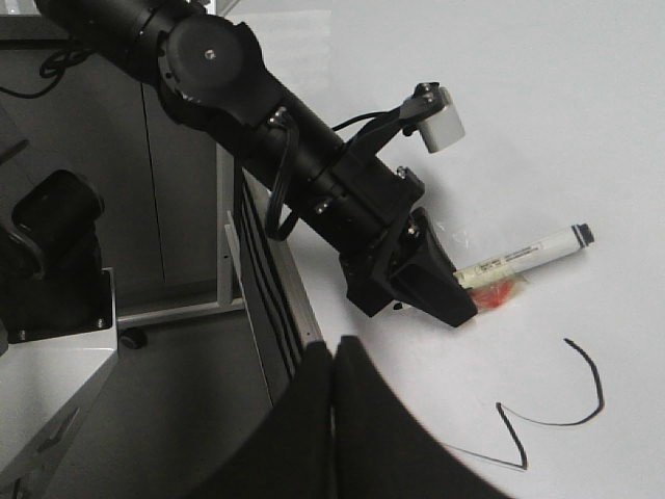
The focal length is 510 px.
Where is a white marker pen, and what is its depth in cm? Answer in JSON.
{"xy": [566, 241], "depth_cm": 33.5}
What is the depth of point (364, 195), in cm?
32.2
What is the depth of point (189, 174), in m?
1.14
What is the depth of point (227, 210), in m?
1.11
